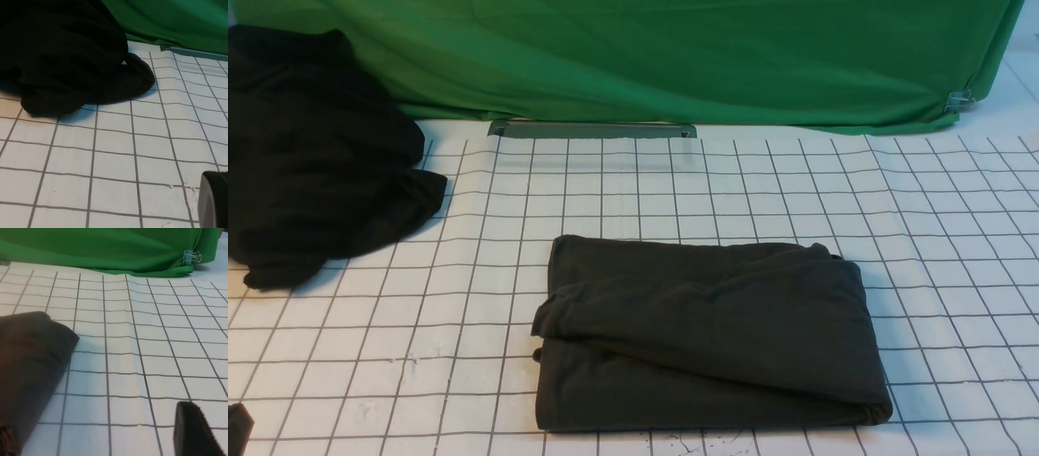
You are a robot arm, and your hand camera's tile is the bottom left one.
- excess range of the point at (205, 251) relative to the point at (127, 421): 0.379m
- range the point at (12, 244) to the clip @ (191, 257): 0.396m
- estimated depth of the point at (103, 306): 0.512m
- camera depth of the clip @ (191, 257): 0.661m
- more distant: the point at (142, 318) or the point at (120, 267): the point at (120, 267)
